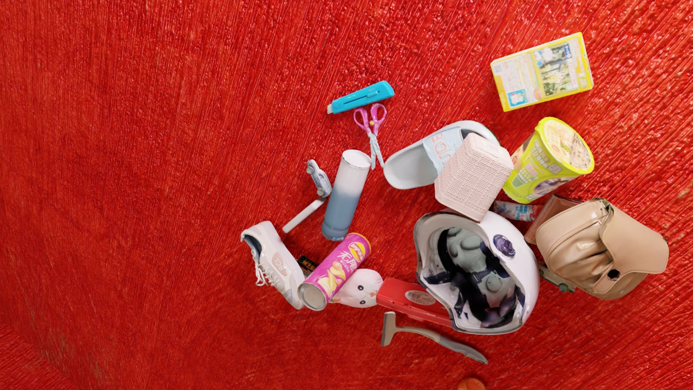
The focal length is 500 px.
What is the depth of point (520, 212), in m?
0.913
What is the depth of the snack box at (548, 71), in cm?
79.9
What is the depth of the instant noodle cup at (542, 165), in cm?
83.2
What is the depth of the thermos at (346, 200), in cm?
108.3
